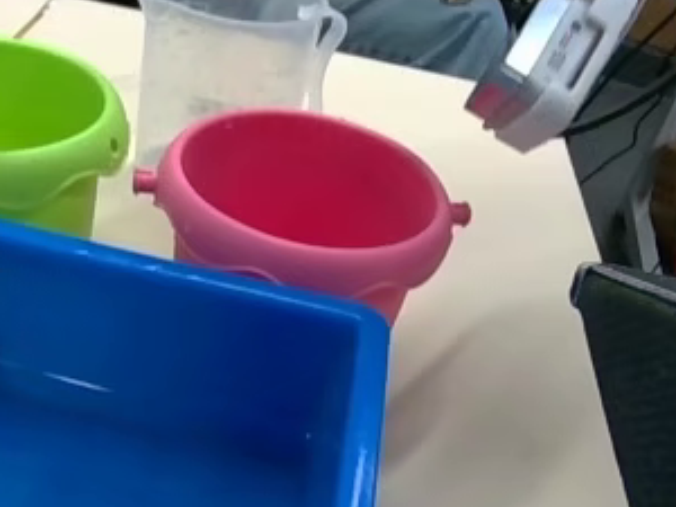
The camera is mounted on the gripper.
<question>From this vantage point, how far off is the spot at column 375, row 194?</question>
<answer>399 mm.</answer>
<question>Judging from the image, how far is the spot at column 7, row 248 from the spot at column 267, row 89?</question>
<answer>198 mm.</answer>
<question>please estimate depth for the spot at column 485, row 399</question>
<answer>400 mm.</answer>
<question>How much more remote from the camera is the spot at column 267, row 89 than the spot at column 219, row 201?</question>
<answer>70 mm.</answer>
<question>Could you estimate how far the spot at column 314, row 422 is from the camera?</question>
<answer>326 mm.</answer>
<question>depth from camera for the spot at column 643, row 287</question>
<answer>92 mm.</answer>
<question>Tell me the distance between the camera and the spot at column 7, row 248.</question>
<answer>302 mm.</answer>
